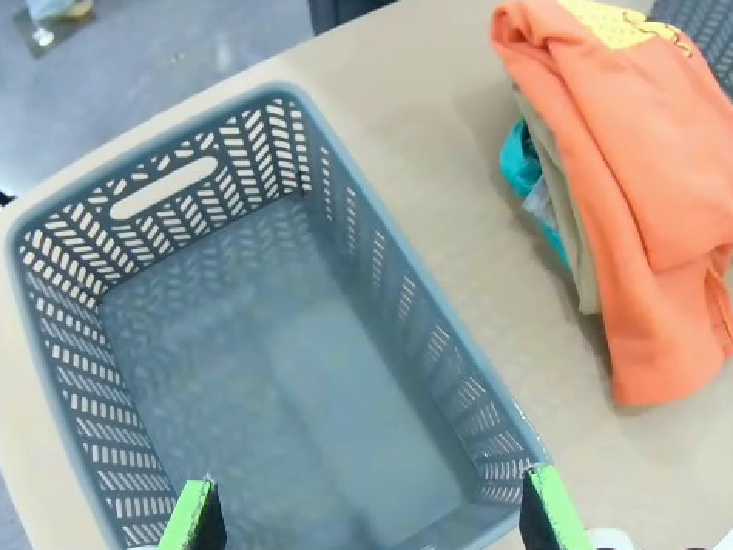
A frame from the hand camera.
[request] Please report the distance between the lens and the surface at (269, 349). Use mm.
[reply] Depth: 408 millimeters.
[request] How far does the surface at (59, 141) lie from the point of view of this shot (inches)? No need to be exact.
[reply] Roughly 60 inches.
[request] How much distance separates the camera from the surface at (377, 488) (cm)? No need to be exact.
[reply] Its depth is about 37 centimeters.
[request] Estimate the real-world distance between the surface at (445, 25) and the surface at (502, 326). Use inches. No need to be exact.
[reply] About 12 inches.
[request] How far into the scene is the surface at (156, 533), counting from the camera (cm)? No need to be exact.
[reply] Maybe 30 centimeters.
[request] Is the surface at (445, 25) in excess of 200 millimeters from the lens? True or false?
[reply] True.
